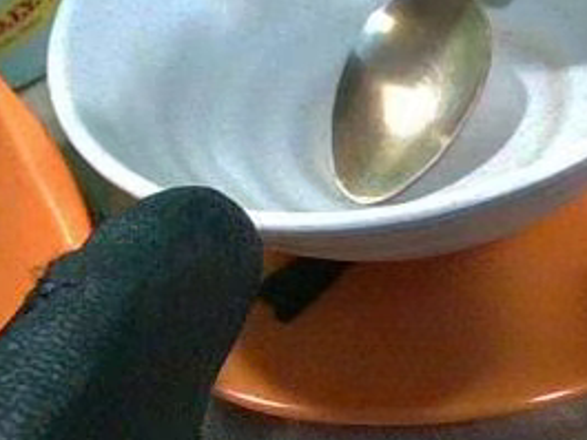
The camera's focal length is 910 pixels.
Input: How do the spot at column 461, row 350 and the spot at column 43, row 368 compare, which is closer to the camera? Tell me briefly.
Output: Closer: the spot at column 43, row 368
Input: How do the spot at column 69, row 337 and the spot at column 530, row 58 compare, which is closer to the camera? Tell me briefly.
Output: Closer: the spot at column 69, row 337
Input: How do the spot at column 151, row 135 and the spot at column 71, row 326 compare, which is closer to the camera? Tell me briefly.
Output: Closer: the spot at column 71, row 326
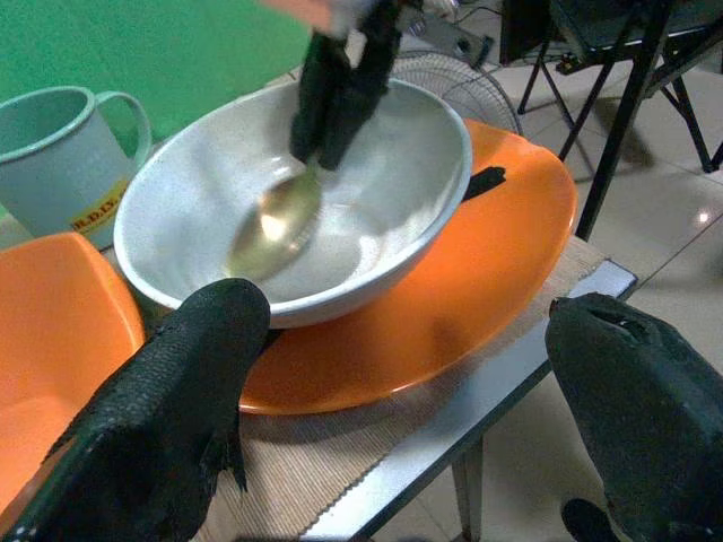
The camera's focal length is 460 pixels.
Input: How do the spot at column 171, row 200 and the spot at column 119, row 339 compare, which is closer to the camera? Tell me briefly.
Output: Closer: the spot at column 119, row 339
Input: How do the spot at column 442, row 304 and the spot at column 107, row 209 compare, which is closer to the camera? Tell me briefly.
Output: Closer: the spot at column 442, row 304
Input: How do the spot at column 299, row 183 and the spot at column 660, row 158 compare, which is closer to the camera? Tell me briefly.
Output: Closer: the spot at column 299, row 183
